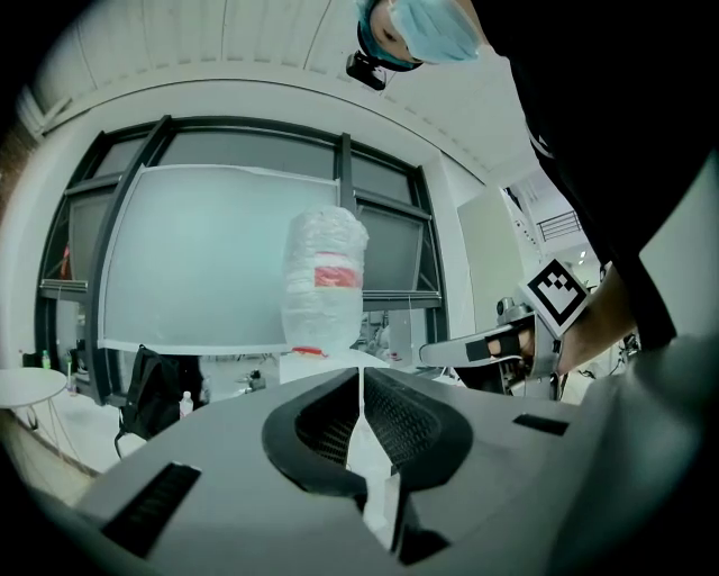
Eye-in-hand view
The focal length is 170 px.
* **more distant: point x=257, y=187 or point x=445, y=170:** point x=445, y=170
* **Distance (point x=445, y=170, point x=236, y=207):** 1940 mm
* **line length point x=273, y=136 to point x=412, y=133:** 1354 mm
